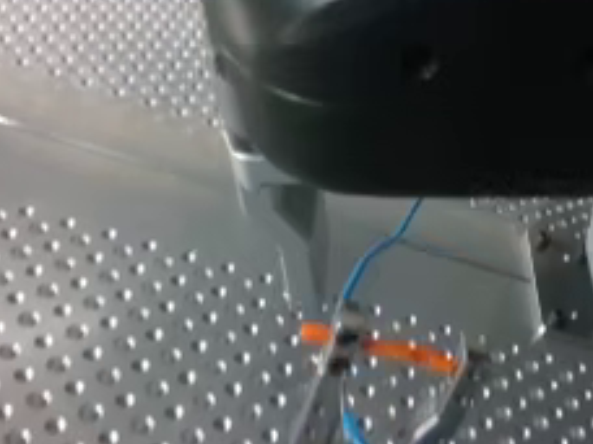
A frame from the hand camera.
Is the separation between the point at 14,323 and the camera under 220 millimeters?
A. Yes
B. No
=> B. No
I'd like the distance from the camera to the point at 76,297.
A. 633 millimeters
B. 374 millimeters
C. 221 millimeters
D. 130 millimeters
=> B. 374 millimeters
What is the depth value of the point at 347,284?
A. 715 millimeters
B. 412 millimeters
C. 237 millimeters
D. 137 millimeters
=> B. 412 millimeters
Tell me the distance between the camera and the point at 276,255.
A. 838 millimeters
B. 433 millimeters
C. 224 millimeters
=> B. 433 millimeters
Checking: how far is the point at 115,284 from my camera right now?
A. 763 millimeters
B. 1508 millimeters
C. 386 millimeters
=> C. 386 millimeters
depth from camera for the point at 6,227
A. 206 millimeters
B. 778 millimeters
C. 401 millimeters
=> C. 401 millimeters
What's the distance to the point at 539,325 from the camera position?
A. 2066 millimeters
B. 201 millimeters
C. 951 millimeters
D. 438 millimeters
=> D. 438 millimeters
